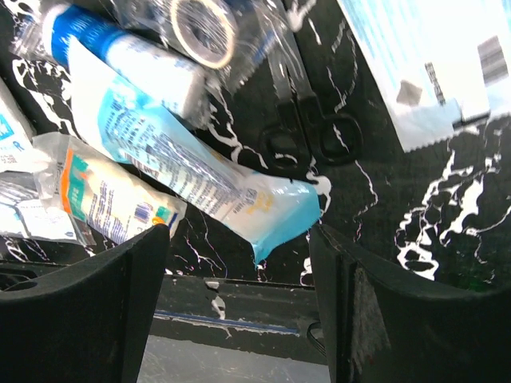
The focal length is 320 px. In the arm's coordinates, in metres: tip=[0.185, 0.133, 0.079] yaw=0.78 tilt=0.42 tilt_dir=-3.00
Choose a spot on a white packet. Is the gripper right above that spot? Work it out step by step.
White packet: pixel (267, 209)
Where the gripper would land: (261, 189)
Offset right in the picture ≈ 0.004 m
Offset up in the picture ≈ -0.013 m
Picture right, in the arm's axes = (cos(yaw), sin(yaw)) = (cos(0.78), sin(0.78)) = (0.711, 0.703)
Picture up, in the arm's axes = (-sin(yaw), cos(yaw)) = (-0.703, 0.711)
Move = offset right * picture right + offset up * picture up = 0.004 * (0.711, 0.703) + (-0.013) * (-0.703, 0.711) = (0.012, -0.006) m
Goal = tip + move = (0.185, 0.133) + (0.012, -0.006) = (0.197, 0.127) m
Distance to move = sqrt(0.012^2 + (-0.006)^2) = 0.013 m
Lined up (within 0.02 m)? 0.013 < 0.02, so yes
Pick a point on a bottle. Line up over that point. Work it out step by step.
Bottle: pixel (164, 75)
Where the gripper would land: (261, 189)
Offset right in the picture ≈ -0.058 m
Offset up in the picture ≈ 0.054 m
Picture right, in the arm's axes = (cos(yaw), sin(yaw)) = (cos(0.78), sin(0.78)) = (0.711, 0.703)
Picture up, in the arm's axes = (-sin(yaw), cos(yaw)) = (-0.703, 0.711)
Move = offset right * picture right + offset up * picture up = -0.058 * (0.711, 0.703) + 0.054 * (-0.703, 0.711) = (-0.079, -0.002) m
Goal = tip + move = (0.185, 0.133) + (-0.079, -0.002) = (0.106, 0.131) m
Distance to move = sqrt((-0.079)^2 + (-0.002)^2) = 0.079 m
Lined up before moving (within 0.02 m)? 0.079 >= 0.02, so no
